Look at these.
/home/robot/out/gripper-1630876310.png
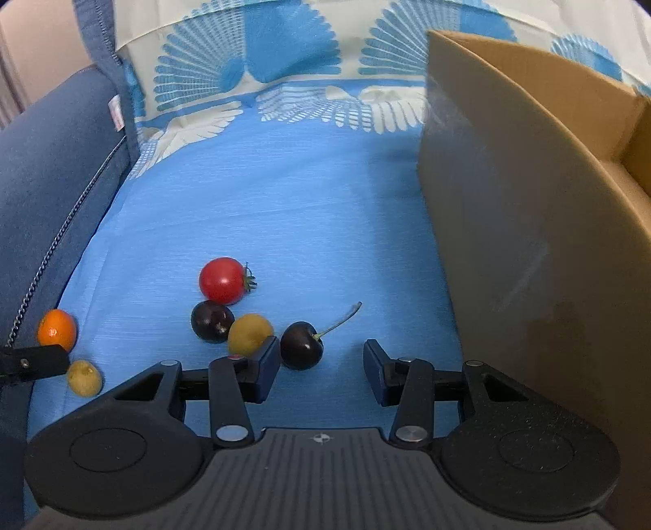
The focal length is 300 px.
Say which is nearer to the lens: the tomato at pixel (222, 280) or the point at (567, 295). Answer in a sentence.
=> Between the tomato at pixel (222, 280) and the point at (567, 295), the one that comes first in depth is the point at (567, 295).
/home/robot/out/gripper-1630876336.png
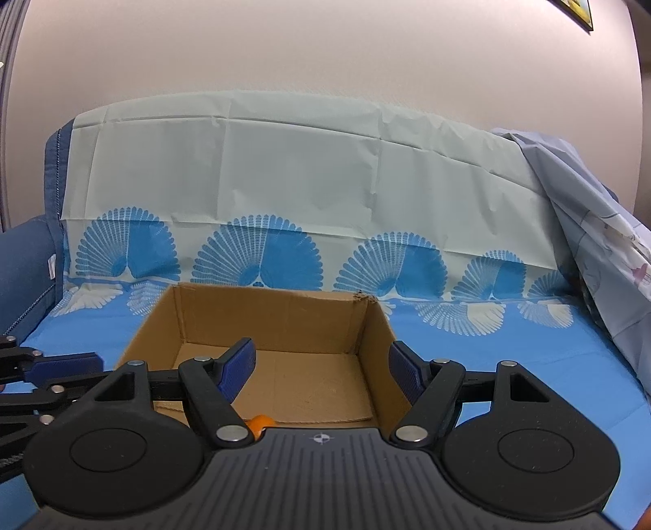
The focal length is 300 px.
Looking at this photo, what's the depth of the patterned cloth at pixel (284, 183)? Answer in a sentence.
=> The patterned cloth at pixel (284, 183) appears at a camera distance of 593 mm.
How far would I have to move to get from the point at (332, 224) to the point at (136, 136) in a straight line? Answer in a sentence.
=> Measured in 3D, the distance from the point at (332, 224) to the point at (136, 136) is 474 mm.
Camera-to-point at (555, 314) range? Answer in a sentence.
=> The point at (555, 314) is at a depth of 660 mm.
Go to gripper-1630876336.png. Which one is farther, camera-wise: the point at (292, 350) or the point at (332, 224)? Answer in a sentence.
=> Looking at the point at (292, 350) and the point at (332, 224), the one further back is the point at (332, 224).
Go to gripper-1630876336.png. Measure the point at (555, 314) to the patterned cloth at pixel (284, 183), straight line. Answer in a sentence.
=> The straight-line distance between the point at (555, 314) and the patterned cloth at pixel (284, 183) is 787 mm.
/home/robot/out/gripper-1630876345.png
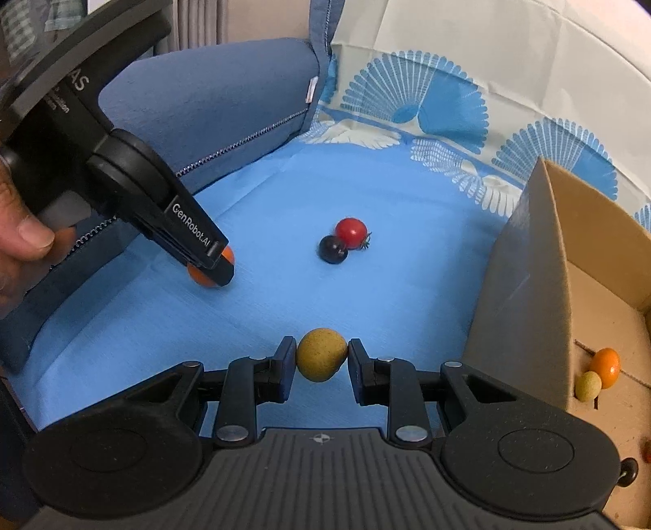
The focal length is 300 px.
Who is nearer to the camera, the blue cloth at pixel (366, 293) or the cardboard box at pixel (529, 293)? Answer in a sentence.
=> Between the blue cloth at pixel (366, 293) and the cardboard box at pixel (529, 293), the one closer to the camera is the cardboard box.
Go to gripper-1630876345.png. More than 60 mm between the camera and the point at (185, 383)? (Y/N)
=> Y.
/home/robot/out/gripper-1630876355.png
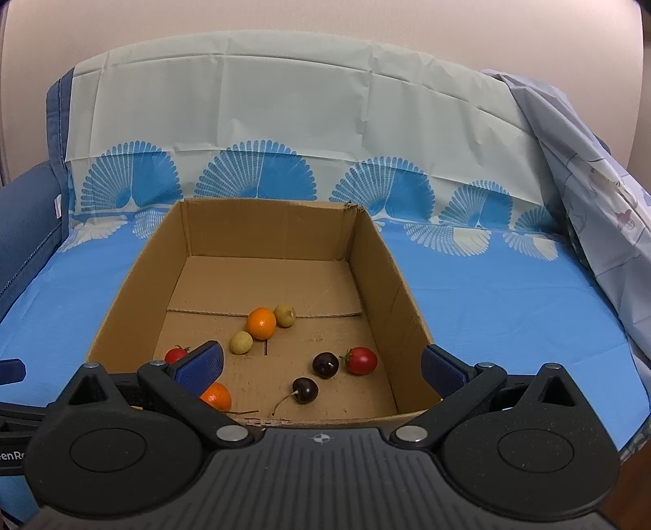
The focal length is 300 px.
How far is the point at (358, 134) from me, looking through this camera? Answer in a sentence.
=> The camera depth at the point at (358, 134) is 632 mm.
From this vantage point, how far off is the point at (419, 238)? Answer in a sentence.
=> In camera coordinates, the point at (419, 238) has a depth of 664 mm.
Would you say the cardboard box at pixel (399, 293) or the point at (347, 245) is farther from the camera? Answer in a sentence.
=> When the cardboard box at pixel (399, 293) and the point at (347, 245) are compared by camera distance, the farther is the point at (347, 245).
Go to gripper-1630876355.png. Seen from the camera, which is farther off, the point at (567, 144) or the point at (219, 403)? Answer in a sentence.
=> Of the two, the point at (567, 144) and the point at (219, 403), the farther is the point at (567, 144).
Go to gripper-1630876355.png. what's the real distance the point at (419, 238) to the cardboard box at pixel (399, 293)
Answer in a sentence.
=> The segment joining the point at (419, 238) and the cardboard box at pixel (399, 293) has a length of 395 mm.
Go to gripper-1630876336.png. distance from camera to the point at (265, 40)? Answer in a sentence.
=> The photo places the point at (265, 40) at a depth of 603 mm.
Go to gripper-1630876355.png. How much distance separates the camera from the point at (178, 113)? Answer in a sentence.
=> Relative to the camera, the point at (178, 113) sits at a depth of 537 mm.
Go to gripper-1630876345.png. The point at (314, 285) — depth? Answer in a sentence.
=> The camera is separated from the point at (314, 285) by 277 mm.
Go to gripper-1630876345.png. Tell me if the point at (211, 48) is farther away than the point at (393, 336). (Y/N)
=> Y.
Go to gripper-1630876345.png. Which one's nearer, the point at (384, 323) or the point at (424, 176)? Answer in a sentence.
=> Of the point at (384, 323) and the point at (424, 176), the shallower in depth is the point at (384, 323).
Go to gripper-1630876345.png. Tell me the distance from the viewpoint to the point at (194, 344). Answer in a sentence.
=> Along the camera's viewing axis, the point at (194, 344) is 221 mm out.
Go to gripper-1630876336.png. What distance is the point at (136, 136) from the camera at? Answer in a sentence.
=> From where the picture was taken, the point at (136, 136) is about 512 mm away.
